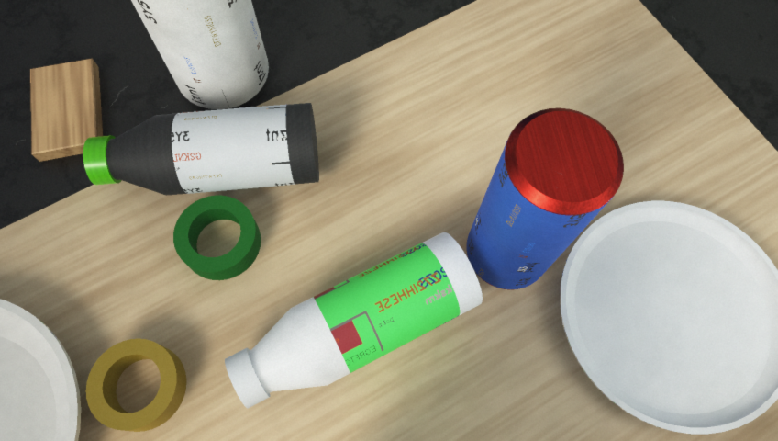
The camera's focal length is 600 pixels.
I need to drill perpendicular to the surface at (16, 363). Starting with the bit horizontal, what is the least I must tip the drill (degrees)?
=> 90
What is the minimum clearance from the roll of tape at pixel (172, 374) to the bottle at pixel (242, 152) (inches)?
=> 3.5
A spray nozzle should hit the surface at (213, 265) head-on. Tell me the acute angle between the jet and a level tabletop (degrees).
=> 90
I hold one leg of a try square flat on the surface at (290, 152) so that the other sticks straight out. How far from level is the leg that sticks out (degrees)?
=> 51
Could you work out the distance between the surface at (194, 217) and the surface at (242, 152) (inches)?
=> 2.1
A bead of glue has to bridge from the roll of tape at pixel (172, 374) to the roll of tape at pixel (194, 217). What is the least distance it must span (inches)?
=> 1.9
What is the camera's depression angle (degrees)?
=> 69
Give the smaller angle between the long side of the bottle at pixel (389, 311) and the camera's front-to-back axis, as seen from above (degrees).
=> 60
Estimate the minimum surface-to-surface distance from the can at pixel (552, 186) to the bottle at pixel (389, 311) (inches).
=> 0.5
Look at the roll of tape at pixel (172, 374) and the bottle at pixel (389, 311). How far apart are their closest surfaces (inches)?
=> 1.2
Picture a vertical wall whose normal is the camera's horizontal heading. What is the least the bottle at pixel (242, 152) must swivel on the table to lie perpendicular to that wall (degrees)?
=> 81
